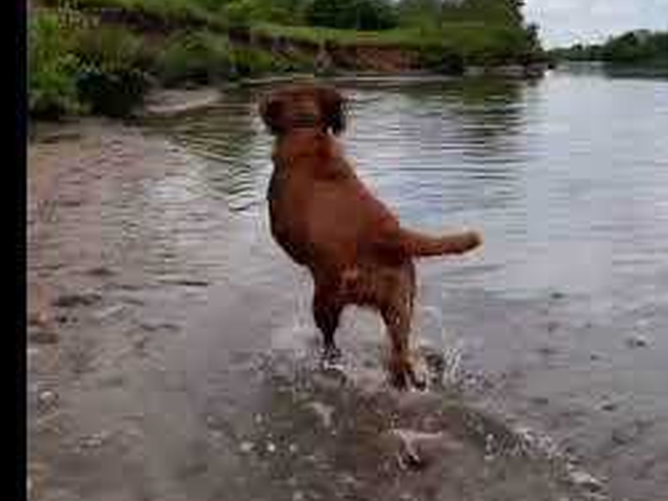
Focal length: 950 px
Quick one: depth of the brown dog at column 341, row 225?
(A) 12.7 feet
(B) 7.0 feet
Answer: (B)
